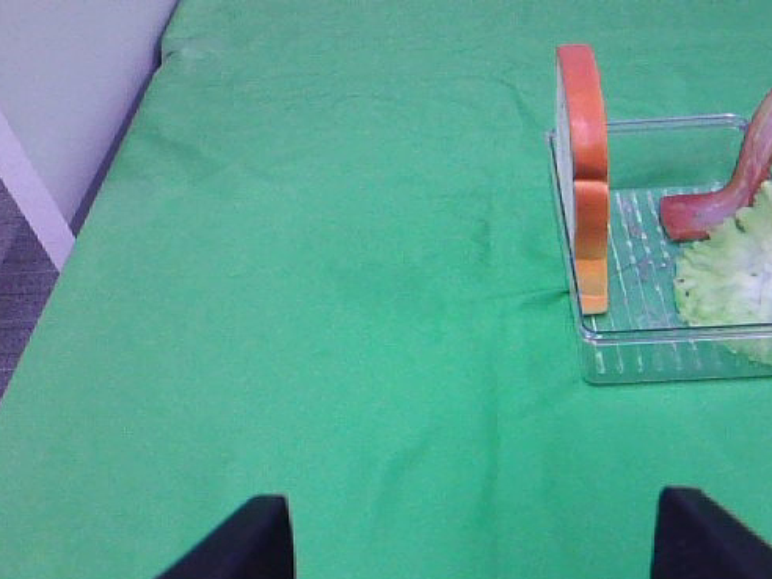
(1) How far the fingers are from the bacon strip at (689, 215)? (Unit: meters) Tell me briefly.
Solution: About 0.445 m.
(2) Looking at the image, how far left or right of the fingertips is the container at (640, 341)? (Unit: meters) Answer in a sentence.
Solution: That's 0.094 m right.
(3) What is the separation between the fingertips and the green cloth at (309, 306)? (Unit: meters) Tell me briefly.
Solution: Around 0.388 m to the green cloth.
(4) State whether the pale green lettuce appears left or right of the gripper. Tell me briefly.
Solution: Right.
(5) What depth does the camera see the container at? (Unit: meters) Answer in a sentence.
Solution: The camera is 0.404 m from the container.
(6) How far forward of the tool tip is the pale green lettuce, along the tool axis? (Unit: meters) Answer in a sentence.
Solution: I'd say 0.349 m.
